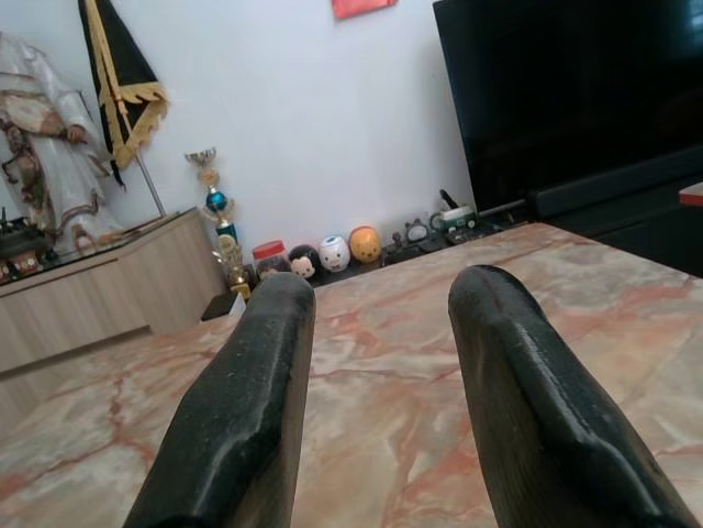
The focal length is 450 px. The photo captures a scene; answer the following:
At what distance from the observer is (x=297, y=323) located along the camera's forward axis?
0.079 metres

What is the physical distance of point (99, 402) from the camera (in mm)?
626

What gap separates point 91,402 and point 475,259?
2.063 ft

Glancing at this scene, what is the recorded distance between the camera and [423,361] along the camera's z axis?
1.549 feet

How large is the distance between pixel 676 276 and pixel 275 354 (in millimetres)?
559

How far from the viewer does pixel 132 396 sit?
23.88 inches

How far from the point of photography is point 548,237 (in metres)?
0.731

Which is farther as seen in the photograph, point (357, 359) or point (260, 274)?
point (260, 274)

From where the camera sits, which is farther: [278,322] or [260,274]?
[260,274]

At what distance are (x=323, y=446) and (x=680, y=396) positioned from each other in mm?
284

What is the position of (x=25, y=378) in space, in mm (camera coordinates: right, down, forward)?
(-715, 250, 941)

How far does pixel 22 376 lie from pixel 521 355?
46.07 inches

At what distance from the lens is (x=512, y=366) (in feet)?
0.223

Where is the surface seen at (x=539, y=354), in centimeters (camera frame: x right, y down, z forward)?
(2.8, 1.4, 6.7)

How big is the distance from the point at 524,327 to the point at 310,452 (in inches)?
13.94

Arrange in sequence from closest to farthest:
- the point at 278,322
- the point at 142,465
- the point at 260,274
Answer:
1. the point at 278,322
2. the point at 142,465
3. the point at 260,274

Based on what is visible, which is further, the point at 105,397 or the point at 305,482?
the point at 105,397

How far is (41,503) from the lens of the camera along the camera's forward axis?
43.5 cm

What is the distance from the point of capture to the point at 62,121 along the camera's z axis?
114.2 centimetres

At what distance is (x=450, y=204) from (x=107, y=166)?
1.079 m

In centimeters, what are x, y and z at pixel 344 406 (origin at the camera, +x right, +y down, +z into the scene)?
(-1.1, 14.3, 43.7)

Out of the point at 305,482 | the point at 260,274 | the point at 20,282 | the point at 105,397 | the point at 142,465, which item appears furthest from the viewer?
the point at 260,274

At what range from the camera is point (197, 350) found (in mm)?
705
